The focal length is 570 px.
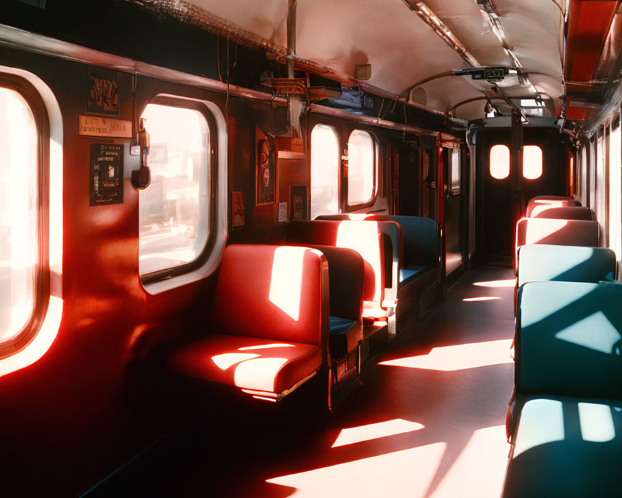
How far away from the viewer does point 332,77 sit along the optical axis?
4133mm

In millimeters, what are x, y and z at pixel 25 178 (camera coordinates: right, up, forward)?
(-1157, 286, 2307)

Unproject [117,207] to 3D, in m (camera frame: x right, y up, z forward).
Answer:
(-0.90, 0.19, 2.67)

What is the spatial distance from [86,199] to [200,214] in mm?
1094

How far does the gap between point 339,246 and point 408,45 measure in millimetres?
2181

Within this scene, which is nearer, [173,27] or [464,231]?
[173,27]

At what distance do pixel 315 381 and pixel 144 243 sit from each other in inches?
50.2

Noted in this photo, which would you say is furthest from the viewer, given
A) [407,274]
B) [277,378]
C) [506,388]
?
[407,274]

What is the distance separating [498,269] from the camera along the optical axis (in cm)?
950

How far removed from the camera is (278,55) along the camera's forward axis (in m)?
3.90

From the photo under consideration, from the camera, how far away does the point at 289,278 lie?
3.17m

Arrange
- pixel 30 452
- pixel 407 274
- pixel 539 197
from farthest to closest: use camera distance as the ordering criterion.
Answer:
pixel 539 197
pixel 407 274
pixel 30 452

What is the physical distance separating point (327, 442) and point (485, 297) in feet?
14.9

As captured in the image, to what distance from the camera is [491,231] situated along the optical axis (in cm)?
984

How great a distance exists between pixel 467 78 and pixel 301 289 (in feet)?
16.2

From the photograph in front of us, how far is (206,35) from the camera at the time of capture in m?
3.23

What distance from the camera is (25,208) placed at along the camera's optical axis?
91.1 inches

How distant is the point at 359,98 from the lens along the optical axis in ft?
17.9

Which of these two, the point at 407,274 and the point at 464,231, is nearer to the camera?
the point at 407,274

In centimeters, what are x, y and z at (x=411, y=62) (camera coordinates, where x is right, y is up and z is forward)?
(103, 190, 582)

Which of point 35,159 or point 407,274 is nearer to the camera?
point 35,159

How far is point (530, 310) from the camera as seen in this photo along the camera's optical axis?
2.37 metres

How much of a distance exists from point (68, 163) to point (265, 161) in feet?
5.95
